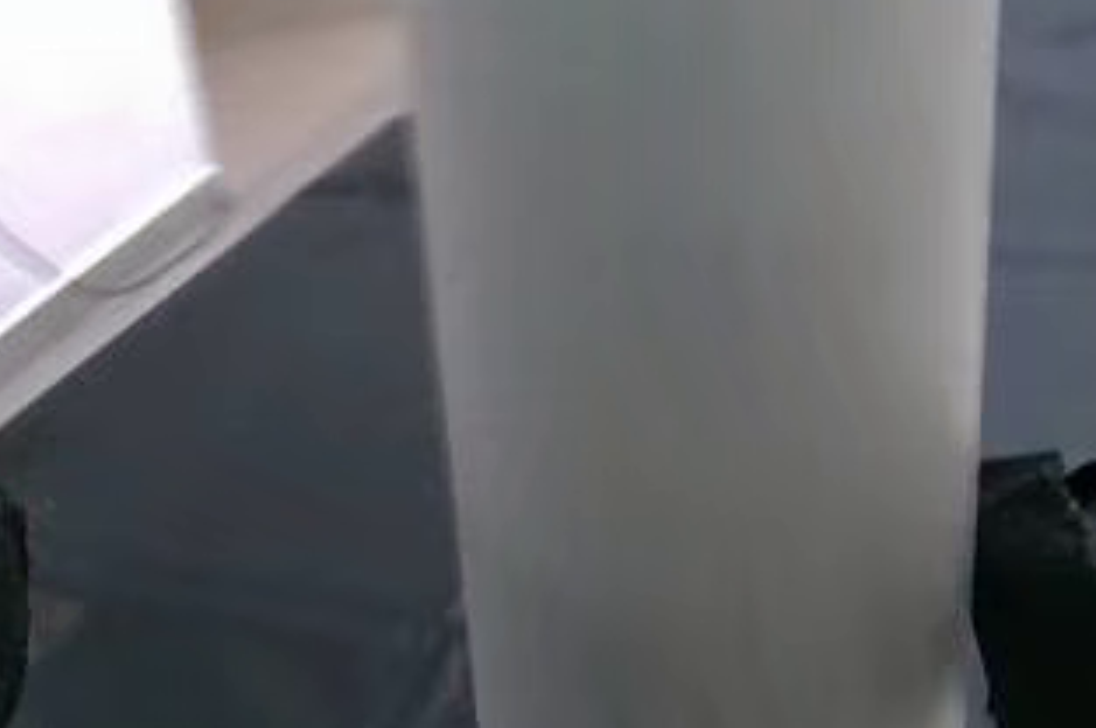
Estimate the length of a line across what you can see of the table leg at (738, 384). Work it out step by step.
Physical span ≈ 3.2 cm
Edges: (444, 386), (980, 383)
Span in the image = √((980 − 444)² + (386 − 383)²) = 536 px
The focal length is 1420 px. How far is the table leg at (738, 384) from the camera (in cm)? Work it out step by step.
Distance from the camera = focal length × physical span ÷ span in the image = 1420 × 3.2 ÷ 536 = 8.5 cm
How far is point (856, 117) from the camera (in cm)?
7.6
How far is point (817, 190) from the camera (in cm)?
7.6
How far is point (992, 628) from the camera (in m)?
0.093
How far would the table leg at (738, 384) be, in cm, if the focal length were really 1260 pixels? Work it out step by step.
Distance from the camera = focal length × physical span ÷ span in the image = 1260 × 3.2 ÷ 536 = 7.5 cm
